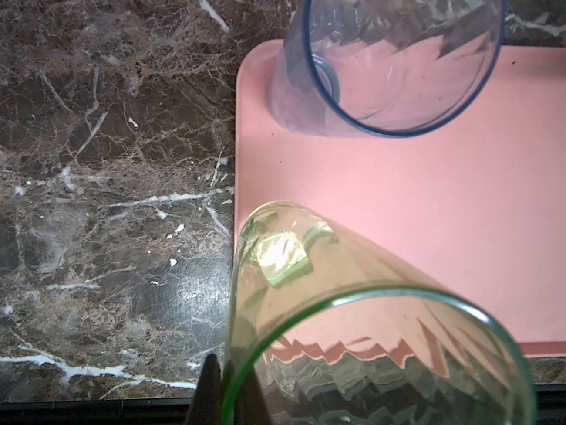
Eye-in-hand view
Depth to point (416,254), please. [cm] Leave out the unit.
31.4

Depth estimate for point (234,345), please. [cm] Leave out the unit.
9.6

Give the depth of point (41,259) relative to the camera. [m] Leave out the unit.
0.230

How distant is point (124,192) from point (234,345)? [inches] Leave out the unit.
7.8

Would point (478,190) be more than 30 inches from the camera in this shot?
No

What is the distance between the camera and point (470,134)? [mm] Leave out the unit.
305

